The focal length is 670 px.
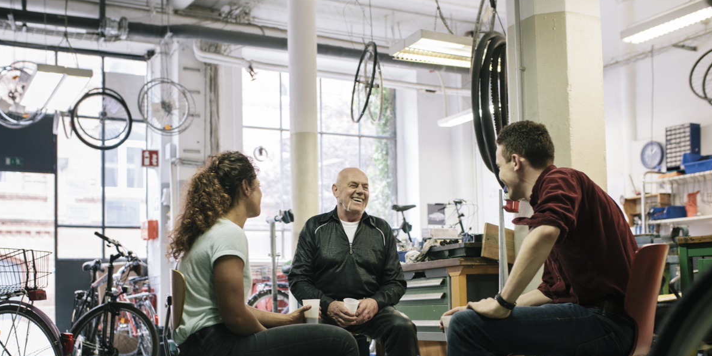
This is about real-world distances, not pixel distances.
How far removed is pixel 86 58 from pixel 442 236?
7957 millimetres

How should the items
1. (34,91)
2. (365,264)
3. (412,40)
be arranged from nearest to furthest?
(365,264) → (412,40) → (34,91)

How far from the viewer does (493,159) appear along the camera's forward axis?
4.00 metres

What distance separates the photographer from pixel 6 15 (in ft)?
25.9

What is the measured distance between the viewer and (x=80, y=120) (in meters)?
10.5

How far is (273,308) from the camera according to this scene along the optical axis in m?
5.57

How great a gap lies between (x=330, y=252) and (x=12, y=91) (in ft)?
21.8

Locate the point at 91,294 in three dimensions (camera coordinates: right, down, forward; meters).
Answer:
(-2.16, 0.95, 5.32)

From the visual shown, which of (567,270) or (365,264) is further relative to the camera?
(365,264)

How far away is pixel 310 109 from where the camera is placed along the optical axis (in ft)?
22.0

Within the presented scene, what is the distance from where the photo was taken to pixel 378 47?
10824 mm

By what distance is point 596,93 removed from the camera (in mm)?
3609

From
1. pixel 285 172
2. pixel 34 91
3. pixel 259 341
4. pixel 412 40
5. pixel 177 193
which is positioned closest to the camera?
pixel 259 341

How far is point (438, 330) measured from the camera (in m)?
4.35

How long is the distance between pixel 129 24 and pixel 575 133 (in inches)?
277

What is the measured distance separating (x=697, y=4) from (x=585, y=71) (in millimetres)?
3702

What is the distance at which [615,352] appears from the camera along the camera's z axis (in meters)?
2.16

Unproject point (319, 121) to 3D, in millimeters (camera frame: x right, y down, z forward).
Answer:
(-708, -1081, 12797)

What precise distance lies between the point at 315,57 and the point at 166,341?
493cm

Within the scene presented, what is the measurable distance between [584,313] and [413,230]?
1044 cm

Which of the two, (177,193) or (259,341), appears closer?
(259,341)

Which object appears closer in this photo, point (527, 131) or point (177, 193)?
point (527, 131)

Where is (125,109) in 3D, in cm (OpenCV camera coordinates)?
(-301, -90, 859)
